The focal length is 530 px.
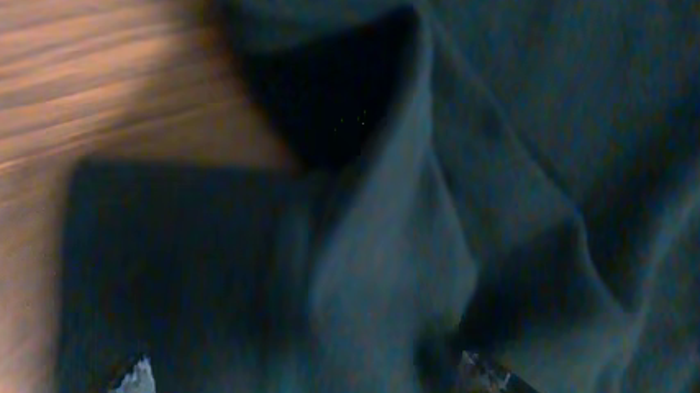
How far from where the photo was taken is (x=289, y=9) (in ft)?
0.510

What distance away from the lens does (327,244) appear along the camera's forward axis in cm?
15.4

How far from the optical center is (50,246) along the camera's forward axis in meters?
0.133

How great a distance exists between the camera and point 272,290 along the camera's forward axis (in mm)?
151

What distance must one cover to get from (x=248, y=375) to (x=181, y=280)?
0.033 metres

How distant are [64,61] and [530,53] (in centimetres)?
15.0

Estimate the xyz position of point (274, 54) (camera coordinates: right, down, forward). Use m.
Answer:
(-0.023, -0.042, 0.156)

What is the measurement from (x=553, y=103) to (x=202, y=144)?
0.403ft

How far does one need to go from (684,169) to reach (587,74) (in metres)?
0.050

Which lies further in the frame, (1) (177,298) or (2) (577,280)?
(2) (577,280)

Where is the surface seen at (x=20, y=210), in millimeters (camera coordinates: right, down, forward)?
(-85, 4, 131)

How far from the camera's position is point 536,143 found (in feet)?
0.623

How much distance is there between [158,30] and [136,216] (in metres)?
0.052

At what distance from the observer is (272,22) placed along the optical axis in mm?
154

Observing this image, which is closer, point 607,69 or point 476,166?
point 476,166

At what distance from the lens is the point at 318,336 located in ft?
0.505

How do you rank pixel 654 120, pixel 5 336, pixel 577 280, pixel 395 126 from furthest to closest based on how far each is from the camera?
pixel 654 120 > pixel 577 280 > pixel 395 126 > pixel 5 336

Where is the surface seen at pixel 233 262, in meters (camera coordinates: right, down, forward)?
(-0.033, 0.019, 0.149)

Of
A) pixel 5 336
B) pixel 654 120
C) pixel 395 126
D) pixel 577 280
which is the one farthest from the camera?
pixel 654 120

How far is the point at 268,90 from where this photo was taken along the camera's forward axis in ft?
0.510

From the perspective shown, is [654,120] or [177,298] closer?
[177,298]

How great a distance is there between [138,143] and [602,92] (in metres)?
0.162

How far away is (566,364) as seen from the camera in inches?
7.08
